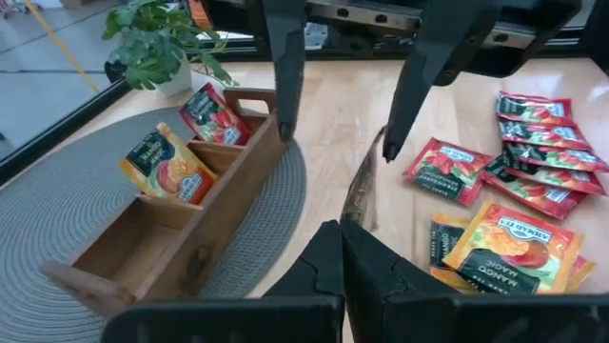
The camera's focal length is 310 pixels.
What gripper opening do I need for the red tea sachet @ [447, 166] in centimetres?
6.3 cm

Which of the green plant and the red tea sachet @ [447, 166] is at the greater distance from the camera?
the green plant

Find the depth of the wooden tray. [centimetres]
26.4 cm

